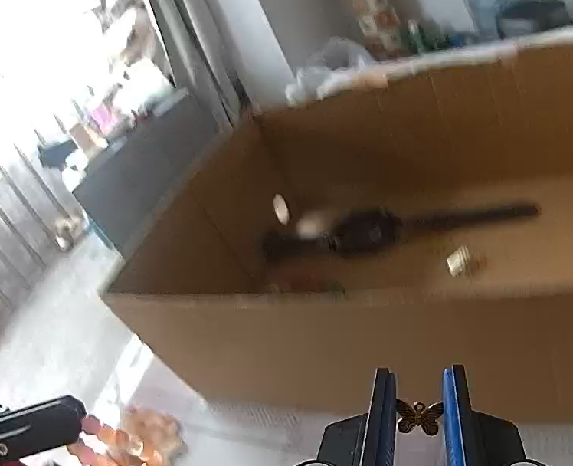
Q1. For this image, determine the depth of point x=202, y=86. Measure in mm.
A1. Approximately 1932 mm.

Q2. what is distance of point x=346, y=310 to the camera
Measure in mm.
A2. Approximately 173 mm.

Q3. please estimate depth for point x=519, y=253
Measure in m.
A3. Approximately 0.283 m.

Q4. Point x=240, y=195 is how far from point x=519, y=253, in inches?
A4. Approximately 9.1 in.

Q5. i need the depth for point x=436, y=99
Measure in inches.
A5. Approximately 13.0 in.

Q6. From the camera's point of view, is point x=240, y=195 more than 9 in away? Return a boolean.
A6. True

